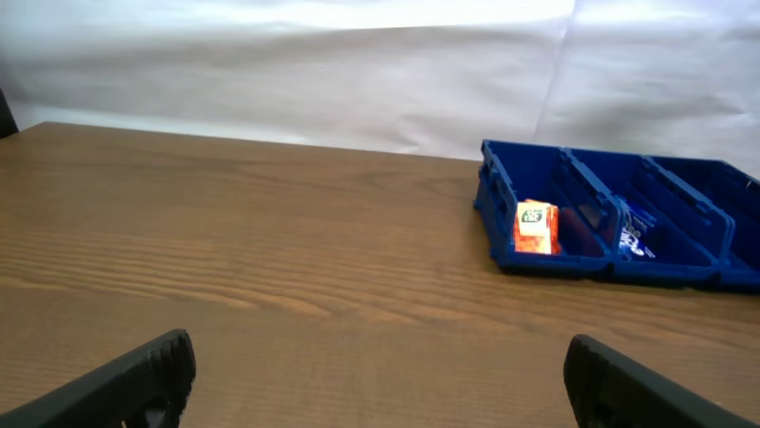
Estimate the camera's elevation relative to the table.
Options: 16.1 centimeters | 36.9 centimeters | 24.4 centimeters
24.4 centimeters
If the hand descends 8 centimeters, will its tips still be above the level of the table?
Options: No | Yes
Yes
